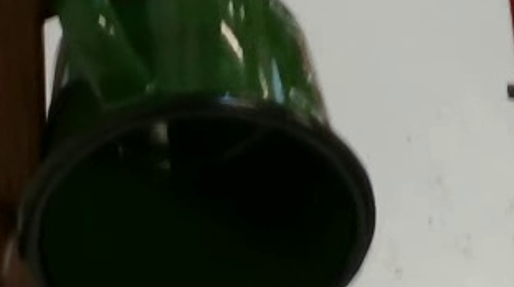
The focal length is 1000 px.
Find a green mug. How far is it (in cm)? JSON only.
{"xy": [197, 213], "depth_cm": 30.0}
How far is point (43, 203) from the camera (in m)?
0.239
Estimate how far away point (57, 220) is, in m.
0.261
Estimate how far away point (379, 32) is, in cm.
66.6
